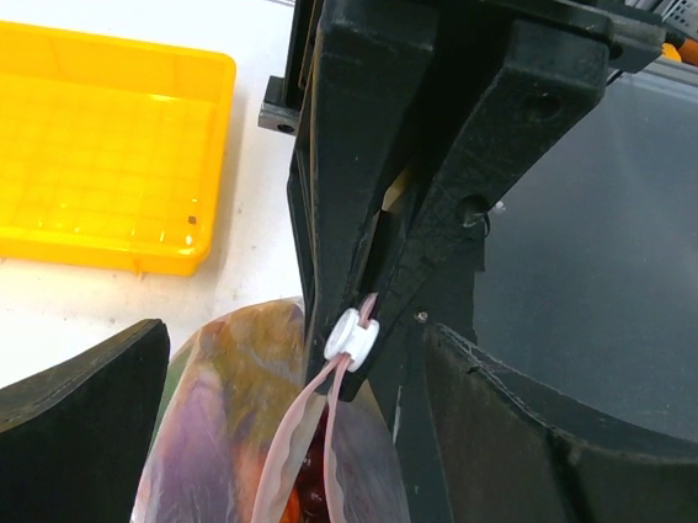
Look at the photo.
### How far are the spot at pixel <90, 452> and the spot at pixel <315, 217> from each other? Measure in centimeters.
My estimate is 7.6 cm.

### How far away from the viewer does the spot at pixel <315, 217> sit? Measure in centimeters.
I'd estimate 14.0 cm.

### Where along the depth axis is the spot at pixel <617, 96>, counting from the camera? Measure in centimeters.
It's about 76.2 cm away.

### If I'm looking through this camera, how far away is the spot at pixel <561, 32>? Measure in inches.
That's 4.3 in.

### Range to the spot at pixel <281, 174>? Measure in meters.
Approximately 0.569 m.

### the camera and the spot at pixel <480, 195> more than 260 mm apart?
nope

